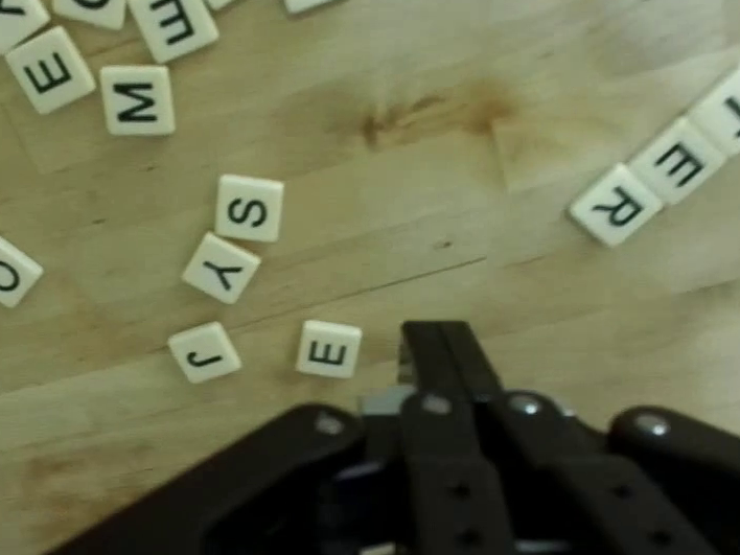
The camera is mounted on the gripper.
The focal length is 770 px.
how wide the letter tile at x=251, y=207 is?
0.7in
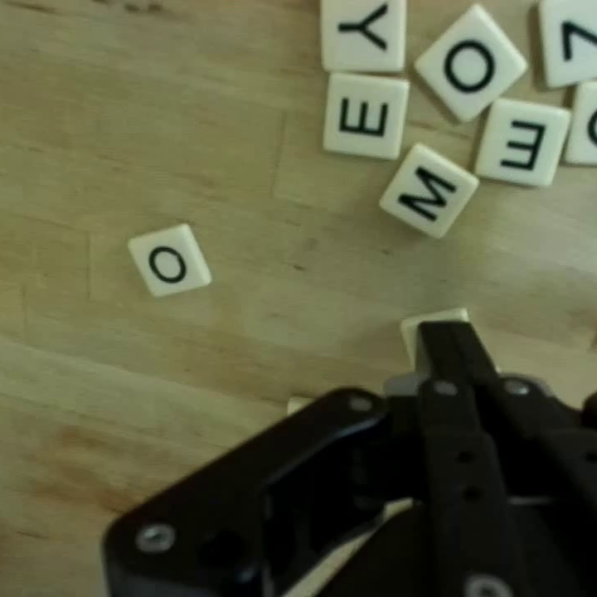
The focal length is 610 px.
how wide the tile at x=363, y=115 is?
0.8in
